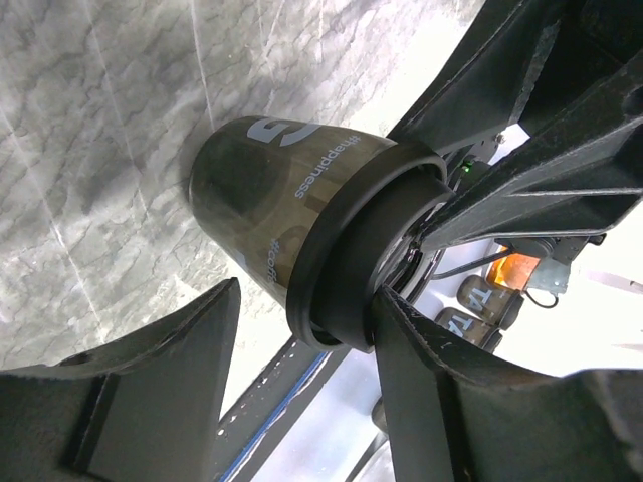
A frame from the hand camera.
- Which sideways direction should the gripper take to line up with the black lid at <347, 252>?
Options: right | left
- right
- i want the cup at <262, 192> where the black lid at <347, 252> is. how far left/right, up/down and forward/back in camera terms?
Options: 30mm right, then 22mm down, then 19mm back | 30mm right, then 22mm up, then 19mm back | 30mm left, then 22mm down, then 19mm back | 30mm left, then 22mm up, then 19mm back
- 30mm right, then 22mm down, then 19mm back
